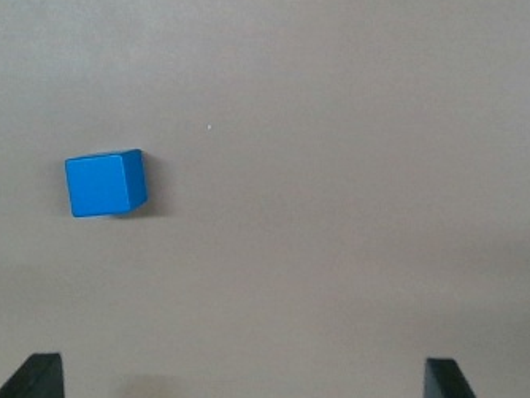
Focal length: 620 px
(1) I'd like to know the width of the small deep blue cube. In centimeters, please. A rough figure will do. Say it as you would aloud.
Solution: six centimetres
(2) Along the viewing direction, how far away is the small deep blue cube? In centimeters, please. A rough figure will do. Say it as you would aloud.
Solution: fifty centimetres
